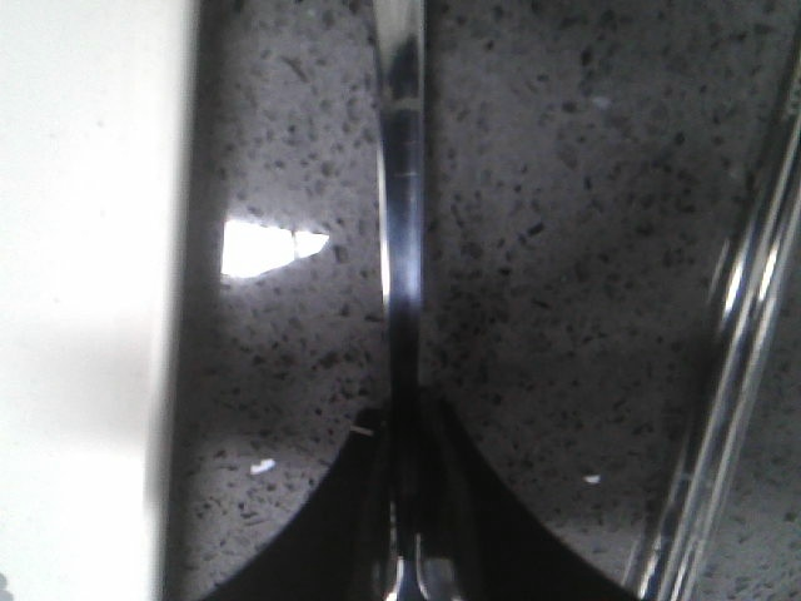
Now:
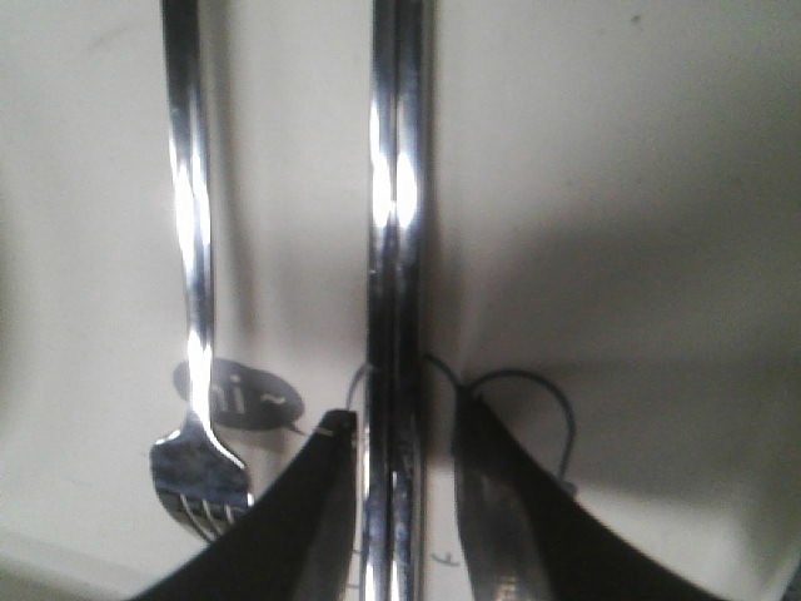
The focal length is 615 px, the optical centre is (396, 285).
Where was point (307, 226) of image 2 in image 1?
out of view
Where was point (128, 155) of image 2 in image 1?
out of view
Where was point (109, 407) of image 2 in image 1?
out of view
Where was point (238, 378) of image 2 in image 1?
out of view
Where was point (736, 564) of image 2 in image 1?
out of view
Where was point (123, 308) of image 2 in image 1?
out of view
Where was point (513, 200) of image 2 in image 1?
out of view
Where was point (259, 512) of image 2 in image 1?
on the gripper
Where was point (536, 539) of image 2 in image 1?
on the gripper
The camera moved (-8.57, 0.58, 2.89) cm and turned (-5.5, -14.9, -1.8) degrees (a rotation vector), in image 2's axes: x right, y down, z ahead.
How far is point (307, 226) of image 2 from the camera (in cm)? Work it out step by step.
Match in image 1: out of view, so can't triangulate
Depth ≈ 12.1 cm
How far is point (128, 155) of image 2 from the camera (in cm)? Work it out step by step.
Match in image 1: out of view, so can't triangulate
Depth ≈ 12.6 cm
